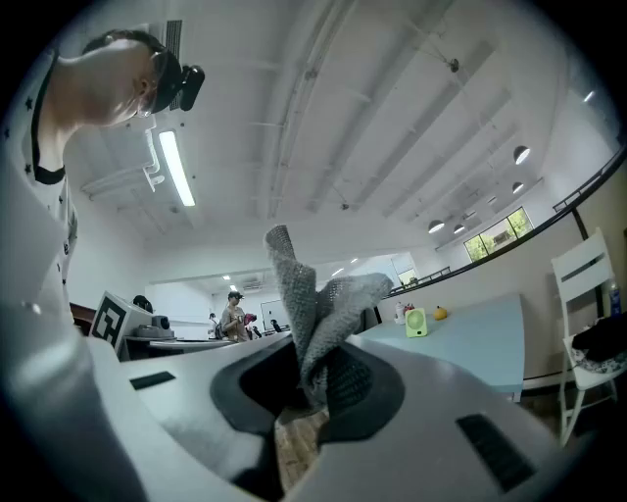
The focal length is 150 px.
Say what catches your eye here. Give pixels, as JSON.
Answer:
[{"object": "grey cloth", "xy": [312, 295]}]

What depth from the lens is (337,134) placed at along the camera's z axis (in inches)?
84.38

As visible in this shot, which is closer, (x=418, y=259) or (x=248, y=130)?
(x=248, y=130)

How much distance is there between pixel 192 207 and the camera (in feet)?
7.20

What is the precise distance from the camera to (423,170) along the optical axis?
3181 mm

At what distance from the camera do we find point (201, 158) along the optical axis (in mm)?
1705

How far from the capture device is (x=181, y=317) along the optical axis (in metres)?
3.68

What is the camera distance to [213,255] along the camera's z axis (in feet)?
8.58

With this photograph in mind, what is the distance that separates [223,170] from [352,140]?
89.59 inches

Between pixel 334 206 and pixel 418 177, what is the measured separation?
269.0cm

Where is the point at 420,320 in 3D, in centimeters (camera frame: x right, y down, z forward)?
(60.6, 36.8, 68.5)

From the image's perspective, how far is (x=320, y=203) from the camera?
11.500 ft

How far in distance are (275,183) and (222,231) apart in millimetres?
1540

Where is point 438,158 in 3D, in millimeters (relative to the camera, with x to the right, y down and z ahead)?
(3325, -2571, 2795)

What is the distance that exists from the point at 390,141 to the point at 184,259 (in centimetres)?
486.4

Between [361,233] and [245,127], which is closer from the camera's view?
[245,127]

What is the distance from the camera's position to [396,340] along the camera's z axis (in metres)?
0.75
